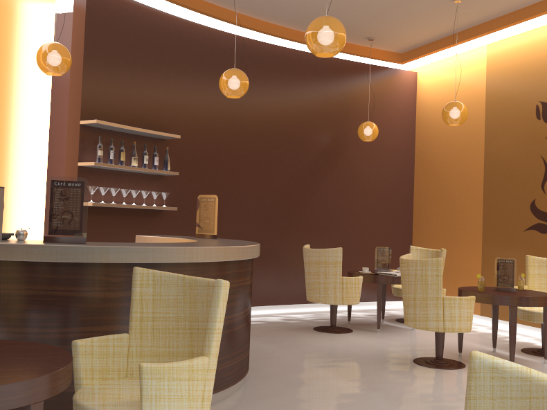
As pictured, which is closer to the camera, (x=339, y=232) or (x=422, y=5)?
(x=422, y=5)

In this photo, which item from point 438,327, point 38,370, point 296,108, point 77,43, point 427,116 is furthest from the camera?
point 427,116

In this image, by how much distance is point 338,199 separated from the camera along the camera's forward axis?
366 inches

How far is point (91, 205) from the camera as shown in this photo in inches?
250

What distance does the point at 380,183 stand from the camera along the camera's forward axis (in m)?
9.67

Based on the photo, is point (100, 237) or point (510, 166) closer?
point (100, 237)

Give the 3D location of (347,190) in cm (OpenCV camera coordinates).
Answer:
(113, -23, 939)

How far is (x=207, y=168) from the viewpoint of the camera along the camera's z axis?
26.2 feet

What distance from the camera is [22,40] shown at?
6706mm

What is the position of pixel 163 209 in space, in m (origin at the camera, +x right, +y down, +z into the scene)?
(-1.30, 0.05, 7.18)

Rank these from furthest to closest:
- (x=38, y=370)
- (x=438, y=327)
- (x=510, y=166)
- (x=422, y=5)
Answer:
(x=510, y=166)
(x=422, y=5)
(x=438, y=327)
(x=38, y=370)

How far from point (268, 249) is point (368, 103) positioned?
9.36ft

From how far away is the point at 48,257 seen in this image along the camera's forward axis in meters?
3.55

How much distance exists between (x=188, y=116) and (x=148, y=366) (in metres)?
5.58

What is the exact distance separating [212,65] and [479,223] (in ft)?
14.0

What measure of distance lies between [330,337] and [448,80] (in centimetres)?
458

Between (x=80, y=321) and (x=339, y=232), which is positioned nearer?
(x=80, y=321)

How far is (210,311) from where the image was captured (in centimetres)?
275

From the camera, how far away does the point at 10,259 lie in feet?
11.6

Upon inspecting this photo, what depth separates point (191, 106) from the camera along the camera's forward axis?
7.81 meters

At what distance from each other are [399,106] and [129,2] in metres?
4.69

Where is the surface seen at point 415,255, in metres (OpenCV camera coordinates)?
(2.01, 0.72, 8.75)

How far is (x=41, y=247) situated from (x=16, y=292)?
1.02 feet
